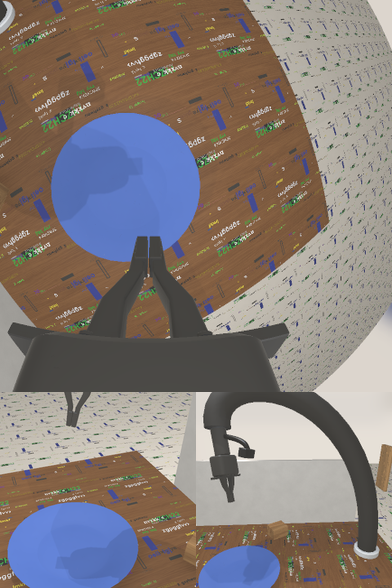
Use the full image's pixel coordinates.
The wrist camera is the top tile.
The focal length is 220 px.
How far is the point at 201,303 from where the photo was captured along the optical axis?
0.449m

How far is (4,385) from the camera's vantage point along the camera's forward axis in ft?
0.779

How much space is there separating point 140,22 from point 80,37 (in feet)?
0.384

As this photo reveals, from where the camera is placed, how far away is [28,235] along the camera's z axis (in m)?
0.308

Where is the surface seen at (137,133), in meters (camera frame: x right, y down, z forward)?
(-0.093, -0.103, 0.345)

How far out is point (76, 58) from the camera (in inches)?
11.70

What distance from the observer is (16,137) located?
0.280 meters

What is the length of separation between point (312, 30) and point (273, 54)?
1.678 metres

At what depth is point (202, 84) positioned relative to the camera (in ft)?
1.265

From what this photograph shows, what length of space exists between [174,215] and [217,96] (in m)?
0.238

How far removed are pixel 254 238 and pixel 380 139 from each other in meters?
2.543

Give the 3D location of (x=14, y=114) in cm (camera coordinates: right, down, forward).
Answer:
(-30.5, -14.2, 27.2)

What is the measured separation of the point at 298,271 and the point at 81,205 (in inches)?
66.52

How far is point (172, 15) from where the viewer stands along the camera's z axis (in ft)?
1.130

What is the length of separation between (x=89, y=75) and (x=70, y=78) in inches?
1.34

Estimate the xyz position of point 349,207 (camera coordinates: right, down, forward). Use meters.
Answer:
(1.414, 0.102, 1.727)

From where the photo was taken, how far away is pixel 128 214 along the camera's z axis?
36.5 cm

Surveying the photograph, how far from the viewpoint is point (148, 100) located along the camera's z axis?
0.355m
